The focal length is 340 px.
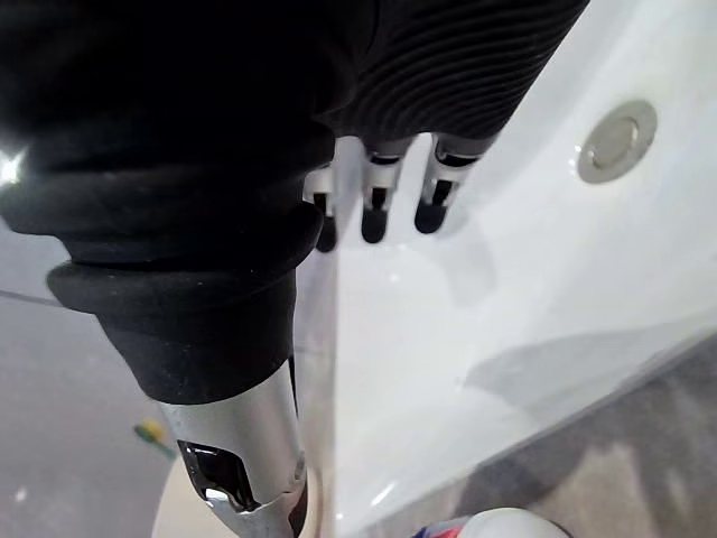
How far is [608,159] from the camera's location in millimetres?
234

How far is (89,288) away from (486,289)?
0.308 m

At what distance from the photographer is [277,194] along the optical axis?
0.052m

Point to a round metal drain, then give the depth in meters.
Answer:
(615, 140), 0.230 meters

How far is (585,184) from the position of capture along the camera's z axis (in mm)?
249

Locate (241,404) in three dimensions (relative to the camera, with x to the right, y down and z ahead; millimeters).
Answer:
(-22, 25, 70)

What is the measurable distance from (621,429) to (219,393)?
7.01 inches

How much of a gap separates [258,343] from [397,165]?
9.0cm

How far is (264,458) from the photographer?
0.081 m

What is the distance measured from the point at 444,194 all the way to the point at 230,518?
5.29 inches

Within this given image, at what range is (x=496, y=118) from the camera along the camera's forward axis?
0.266 feet

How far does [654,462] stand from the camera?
0.460 ft

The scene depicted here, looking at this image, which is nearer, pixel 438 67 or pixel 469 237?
pixel 438 67

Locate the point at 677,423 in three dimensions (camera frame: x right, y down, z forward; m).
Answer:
(0.135, 0.058, 0.138)

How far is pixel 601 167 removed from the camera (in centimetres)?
23.9

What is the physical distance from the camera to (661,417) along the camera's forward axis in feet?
0.469

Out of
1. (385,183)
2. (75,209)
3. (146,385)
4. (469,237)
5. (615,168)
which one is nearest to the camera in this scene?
(75,209)

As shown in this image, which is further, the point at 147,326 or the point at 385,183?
the point at 385,183
